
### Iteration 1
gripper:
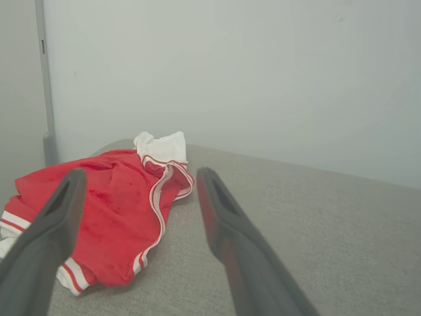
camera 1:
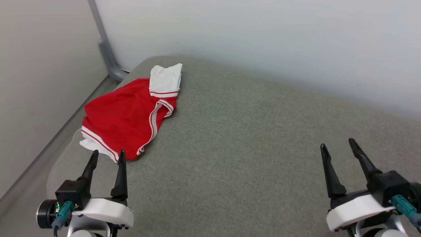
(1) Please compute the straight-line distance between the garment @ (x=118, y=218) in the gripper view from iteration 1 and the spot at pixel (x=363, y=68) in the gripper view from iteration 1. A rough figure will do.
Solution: 23 in.
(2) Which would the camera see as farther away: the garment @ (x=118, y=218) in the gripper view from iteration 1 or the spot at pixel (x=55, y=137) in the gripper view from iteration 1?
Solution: The spot at pixel (x=55, y=137) in the gripper view from iteration 1.

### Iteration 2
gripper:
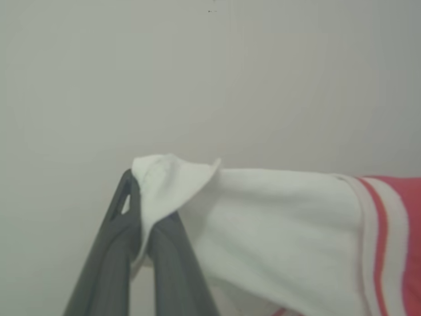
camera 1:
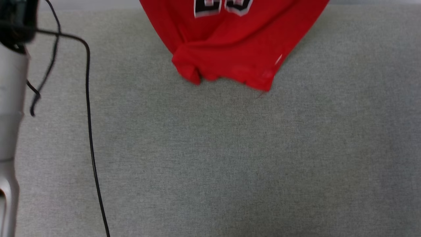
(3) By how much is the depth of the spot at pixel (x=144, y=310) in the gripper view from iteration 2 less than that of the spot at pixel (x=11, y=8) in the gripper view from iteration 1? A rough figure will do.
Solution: 5 in.
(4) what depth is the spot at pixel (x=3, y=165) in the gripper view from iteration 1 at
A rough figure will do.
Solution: 26 in.
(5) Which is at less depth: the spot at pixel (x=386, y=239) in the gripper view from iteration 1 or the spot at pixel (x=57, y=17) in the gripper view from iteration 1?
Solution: The spot at pixel (x=386, y=239) in the gripper view from iteration 1.
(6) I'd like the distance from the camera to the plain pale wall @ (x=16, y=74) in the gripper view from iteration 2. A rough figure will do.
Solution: 12 in.
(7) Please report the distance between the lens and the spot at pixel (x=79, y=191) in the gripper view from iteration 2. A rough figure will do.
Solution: 14 in.
